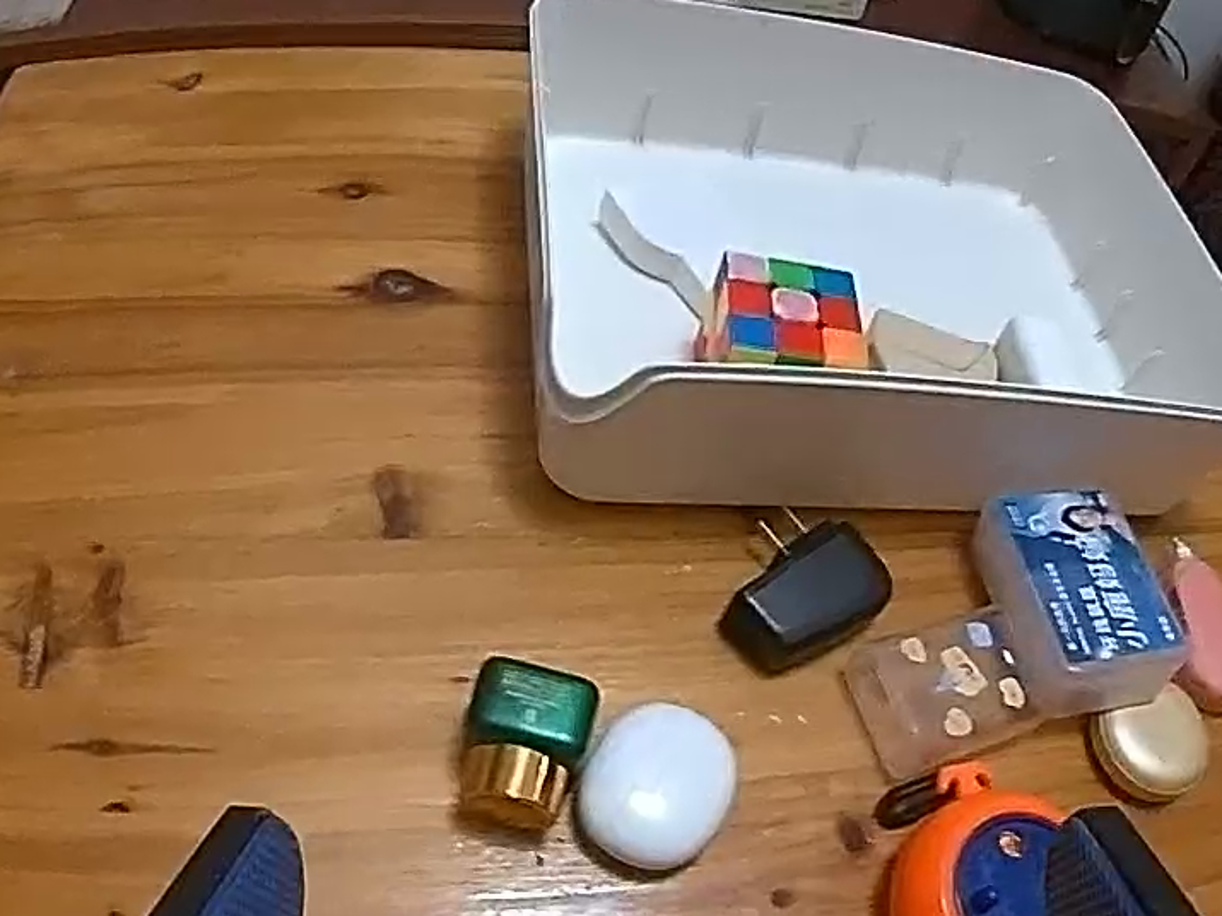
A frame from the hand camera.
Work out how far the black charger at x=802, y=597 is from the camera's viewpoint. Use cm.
Depth: 35.7 centimetres.

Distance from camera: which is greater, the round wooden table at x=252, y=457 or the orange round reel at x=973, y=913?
The round wooden table, by depth.

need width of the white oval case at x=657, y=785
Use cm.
Looks like 4.7 centimetres.

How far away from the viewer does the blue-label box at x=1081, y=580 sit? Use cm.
Maybe 36.4 centimetres.

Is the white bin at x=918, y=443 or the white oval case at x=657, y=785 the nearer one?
Closer: the white oval case

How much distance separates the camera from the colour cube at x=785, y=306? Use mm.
386 millimetres or so.

